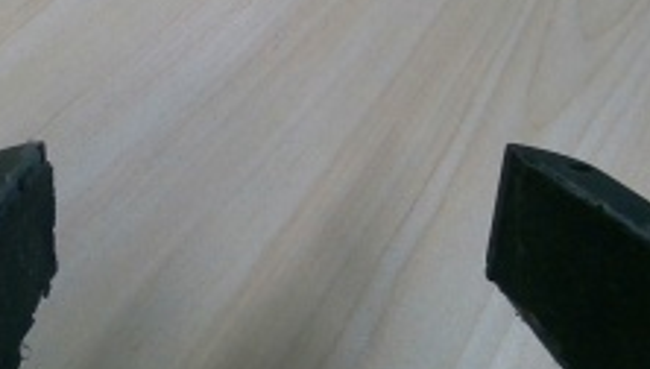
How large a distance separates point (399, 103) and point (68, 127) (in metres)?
0.085

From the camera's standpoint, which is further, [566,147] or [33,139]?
[566,147]

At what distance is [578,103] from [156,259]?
12.2 centimetres

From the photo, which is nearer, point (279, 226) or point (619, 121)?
point (279, 226)

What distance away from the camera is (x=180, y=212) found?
14.3 cm

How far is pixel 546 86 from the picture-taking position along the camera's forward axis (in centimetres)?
18.6

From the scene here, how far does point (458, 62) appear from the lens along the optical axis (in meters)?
0.182

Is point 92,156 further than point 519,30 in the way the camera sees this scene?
No

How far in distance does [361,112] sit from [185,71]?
0.047 m

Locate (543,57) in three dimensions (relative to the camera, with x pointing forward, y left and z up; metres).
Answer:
(0.191, -0.061, 0.036)

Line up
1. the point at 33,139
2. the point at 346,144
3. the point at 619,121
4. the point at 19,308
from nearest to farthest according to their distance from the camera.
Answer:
1. the point at 19,308
2. the point at 33,139
3. the point at 346,144
4. the point at 619,121

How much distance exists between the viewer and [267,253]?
145 millimetres

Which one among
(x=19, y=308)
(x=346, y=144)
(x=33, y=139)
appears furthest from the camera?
(x=346, y=144)

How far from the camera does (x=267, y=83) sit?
0.538ft

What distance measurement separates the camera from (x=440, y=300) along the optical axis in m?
0.151

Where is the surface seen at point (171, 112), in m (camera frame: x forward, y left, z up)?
(0.153, 0.038, 0.018)

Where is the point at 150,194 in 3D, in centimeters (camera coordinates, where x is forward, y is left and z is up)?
(14.3, 4.0, -0.2)

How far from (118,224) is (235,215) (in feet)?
0.088

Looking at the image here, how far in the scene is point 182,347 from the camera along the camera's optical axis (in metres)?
0.131

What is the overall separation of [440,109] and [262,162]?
0.051 meters

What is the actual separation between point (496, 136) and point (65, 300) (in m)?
0.114

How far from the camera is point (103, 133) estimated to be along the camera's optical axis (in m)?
0.146

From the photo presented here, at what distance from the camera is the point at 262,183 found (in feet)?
0.497
